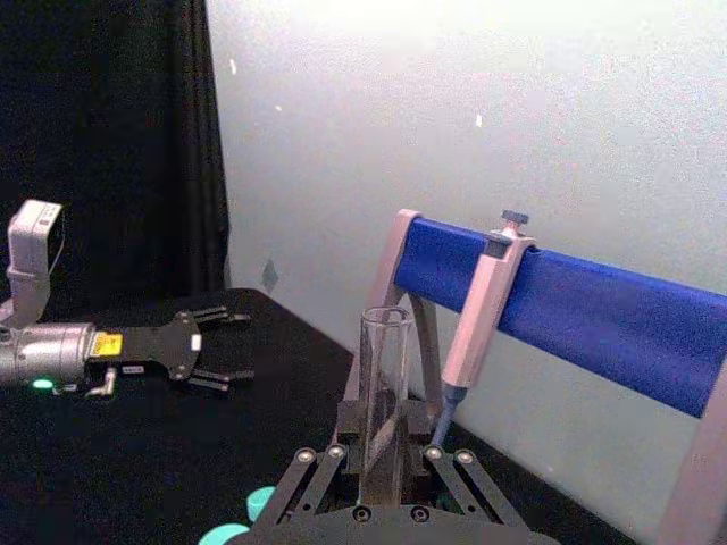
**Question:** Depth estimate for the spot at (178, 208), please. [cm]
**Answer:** 100.8 centimeters, roughly.

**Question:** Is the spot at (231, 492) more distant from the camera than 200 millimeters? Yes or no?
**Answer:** Yes.

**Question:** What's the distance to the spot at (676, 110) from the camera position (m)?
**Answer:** The spot at (676, 110) sits about 0.332 meters away.

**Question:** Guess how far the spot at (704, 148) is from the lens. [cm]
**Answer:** That's 32.3 centimeters.

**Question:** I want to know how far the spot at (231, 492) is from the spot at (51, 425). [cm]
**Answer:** Straight line: 24.6 centimeters.

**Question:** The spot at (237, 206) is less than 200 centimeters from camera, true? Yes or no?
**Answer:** Yes.

